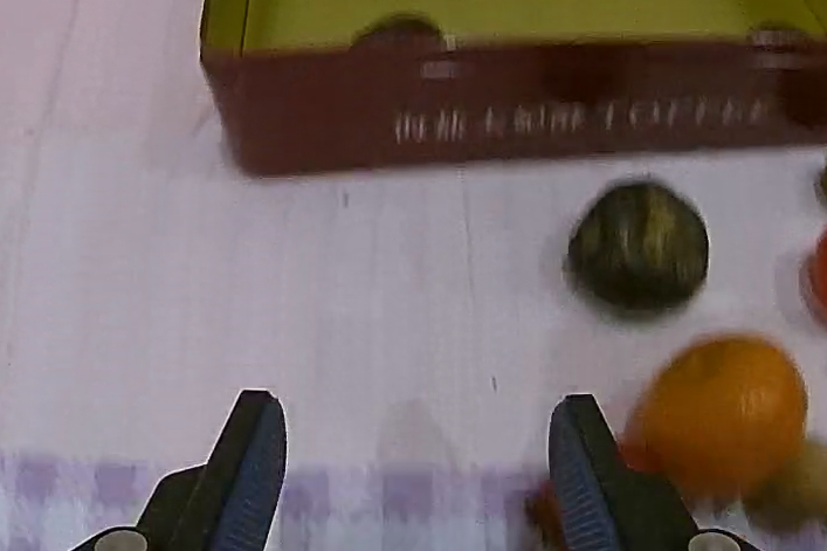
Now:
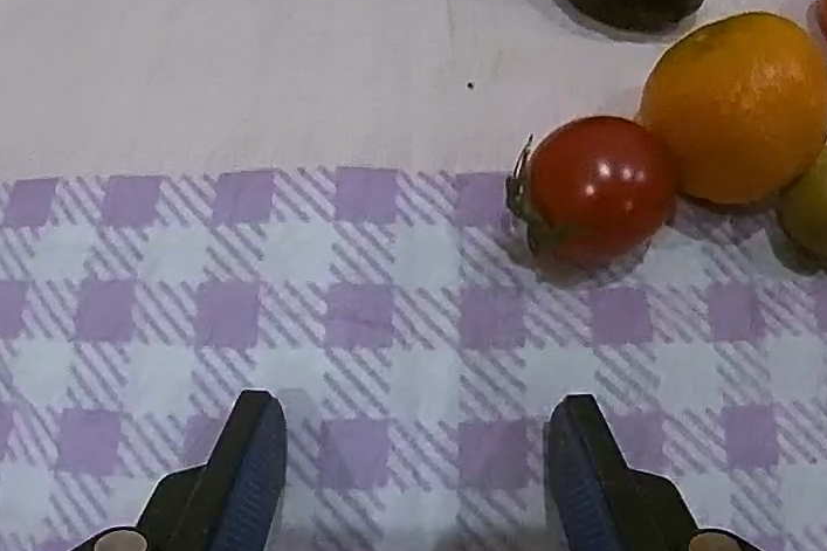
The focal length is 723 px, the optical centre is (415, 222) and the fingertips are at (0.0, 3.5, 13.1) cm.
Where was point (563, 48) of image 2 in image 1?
[575, 341]
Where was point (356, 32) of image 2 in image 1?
[391, 329]
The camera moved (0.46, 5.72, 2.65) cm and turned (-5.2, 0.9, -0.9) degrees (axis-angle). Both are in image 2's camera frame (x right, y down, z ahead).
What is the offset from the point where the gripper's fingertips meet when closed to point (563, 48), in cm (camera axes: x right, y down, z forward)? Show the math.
In image 1: (575, 341)
Lens distortion: small
Without the rotation = (575, 341) rotated by (5.2, -0.9, 0.9) degrees = (560, 277)
Shift in y = 277 - 48 = 229 px
Pixels from centre = 277 - 222 = 55 px
Depth = (focal length * move down - pixels from centre * move ahead) / shift = (723 * 5.72 - 55 * 2.65) / 229 = (4135.56 - 145.75) / 229 = 3989.81 / 229 = 17.4 cm
Right of the camera ≈ 3.7 cm
Down from the camera ≈ -4.3 cm
From the fingertips = (right, down, depth) - fingertips = (3.7, -4.3, 17.4) - (0.0, 3.5, 13.1) = (3.7, -7.8, 4.3) cm
Would the fingertips close on that exact spot? no
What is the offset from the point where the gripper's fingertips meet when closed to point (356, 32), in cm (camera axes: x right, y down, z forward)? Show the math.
In image 1: (391, 329)
Lens distortion: small
Without the rotation = (391, 329) rotated by (5.2, -0.9, 0.9) degrees = (379, 262)
Shift in y = 262 - 32 = 230 px
Pixels from centre = 262 - 222 = 40 px
Depth = (focal length * move down - pixels from centre * move ahead) / shift = (723 * 5.72 - 40 * 2.65) / 230 = (4135.56 - 106) / 230 = 4029.56 / 230 = 17.5 cm
Right of the camera = (x - centre x) * depth / focal length = (356 - 415) * 17.5 / 723 = -1.4 cm
Down from the camera = (y - centre y) * depth / focal length = (32 - 222) * 17.5 / 723 = -4.6 cm
From the fingertips = (right, down, depth) - fingertips = (-1.4, -4.6, 17.5) - (0.0, 3.5, 13.1) = (-1.4, -8.1, 4.4) cm
Would the fingertips close on that exact spot? no
